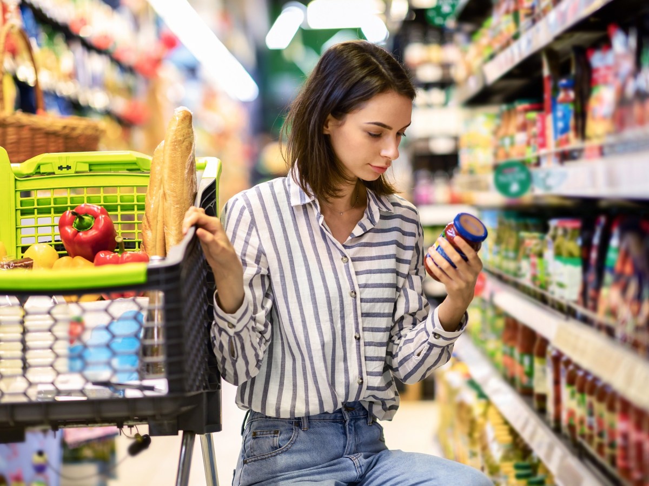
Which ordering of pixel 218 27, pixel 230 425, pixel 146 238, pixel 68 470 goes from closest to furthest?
pixel 146 238, pixel 68 470, pixel 230 425, pixel 218 27

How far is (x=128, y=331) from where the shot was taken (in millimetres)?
1190

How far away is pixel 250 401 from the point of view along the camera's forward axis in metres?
1.60

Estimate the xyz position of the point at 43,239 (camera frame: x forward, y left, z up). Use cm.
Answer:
(176, 70, 1)

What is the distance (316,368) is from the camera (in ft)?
5.18

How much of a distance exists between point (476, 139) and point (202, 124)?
7853 millimetres

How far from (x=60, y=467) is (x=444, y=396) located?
6.70 ft

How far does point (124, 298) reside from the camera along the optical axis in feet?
3.97

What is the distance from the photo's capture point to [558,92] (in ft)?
7.02

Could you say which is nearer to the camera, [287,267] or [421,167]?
[287,267]

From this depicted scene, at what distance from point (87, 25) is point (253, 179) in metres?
13.7

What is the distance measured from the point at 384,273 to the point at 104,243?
64cm

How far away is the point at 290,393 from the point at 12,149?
3.95ft

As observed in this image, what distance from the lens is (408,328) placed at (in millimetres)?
1675

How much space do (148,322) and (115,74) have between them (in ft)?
17.0

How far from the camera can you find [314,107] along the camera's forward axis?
1.66 m

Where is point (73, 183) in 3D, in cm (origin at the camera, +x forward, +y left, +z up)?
(175, 62, 15)

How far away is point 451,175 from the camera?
577cm

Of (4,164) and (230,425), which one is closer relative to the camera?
(4,164)

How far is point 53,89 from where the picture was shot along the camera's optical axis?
4.11 meters

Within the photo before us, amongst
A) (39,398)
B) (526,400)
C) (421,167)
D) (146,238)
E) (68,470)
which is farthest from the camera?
(421,167)

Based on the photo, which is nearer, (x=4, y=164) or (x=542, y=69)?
(x=4, y=164)

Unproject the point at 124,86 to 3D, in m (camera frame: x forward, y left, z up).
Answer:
(6.18, 1.75, 1.37)
